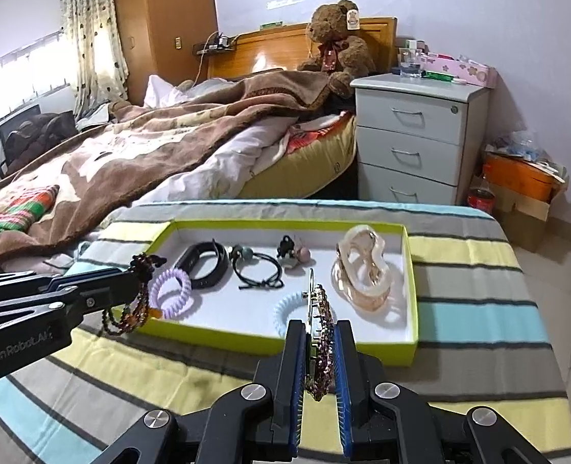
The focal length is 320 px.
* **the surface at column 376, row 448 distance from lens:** 6 cm.
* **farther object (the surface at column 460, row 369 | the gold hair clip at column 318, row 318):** The surface at column 460, row 369.
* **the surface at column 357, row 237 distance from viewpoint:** 30 cm.
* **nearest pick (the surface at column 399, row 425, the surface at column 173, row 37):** The surface at column 399, row 425.
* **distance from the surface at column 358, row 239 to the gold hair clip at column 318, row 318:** 18 cm.
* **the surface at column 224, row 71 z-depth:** 201 cm.
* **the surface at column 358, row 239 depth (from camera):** 30 cm.
